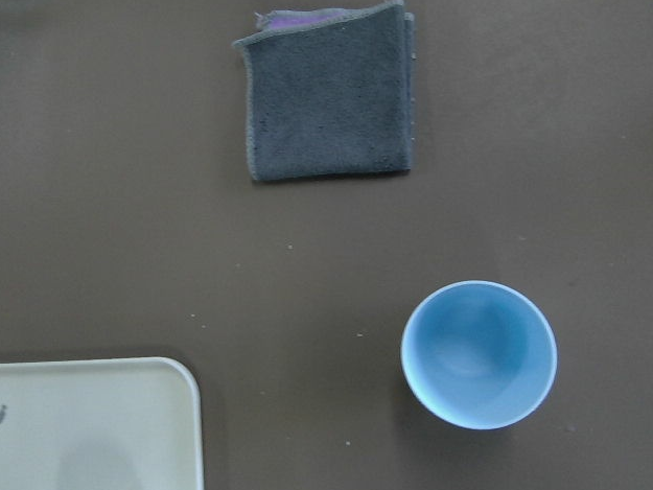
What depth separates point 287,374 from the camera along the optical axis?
14.22 inches

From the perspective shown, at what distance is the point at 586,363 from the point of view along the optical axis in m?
0.313

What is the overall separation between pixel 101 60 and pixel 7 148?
122 millimetres

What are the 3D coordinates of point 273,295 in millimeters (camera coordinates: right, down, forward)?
(-41, 38, 369)

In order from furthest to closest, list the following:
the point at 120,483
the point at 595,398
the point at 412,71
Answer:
the point at 120,483
the point at 412,71
the point at 595,398

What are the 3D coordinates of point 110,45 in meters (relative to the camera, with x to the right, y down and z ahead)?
(-0.189, -0.175, 0.422)

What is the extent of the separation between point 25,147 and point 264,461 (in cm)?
34.5

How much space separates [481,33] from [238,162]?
20.3 cm

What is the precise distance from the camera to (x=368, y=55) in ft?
1.158

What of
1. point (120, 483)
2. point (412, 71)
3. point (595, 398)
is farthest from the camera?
point (120, 483)

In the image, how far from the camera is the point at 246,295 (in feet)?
1.227

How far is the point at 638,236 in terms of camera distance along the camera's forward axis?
310mm

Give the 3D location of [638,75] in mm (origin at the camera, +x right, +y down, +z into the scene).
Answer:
(206, -112, 317)

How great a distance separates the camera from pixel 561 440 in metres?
0.313

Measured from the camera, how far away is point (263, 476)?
35.9 cm

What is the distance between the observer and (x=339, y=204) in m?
0.361

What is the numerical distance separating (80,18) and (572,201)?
0.436 m

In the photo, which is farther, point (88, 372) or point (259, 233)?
point (88, 372)

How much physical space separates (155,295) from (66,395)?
4.60 inches

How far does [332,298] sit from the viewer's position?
357 millimetres

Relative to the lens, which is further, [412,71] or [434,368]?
[412,71]

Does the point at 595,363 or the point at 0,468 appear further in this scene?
the point at 0,468

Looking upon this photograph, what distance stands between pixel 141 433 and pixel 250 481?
0.097m
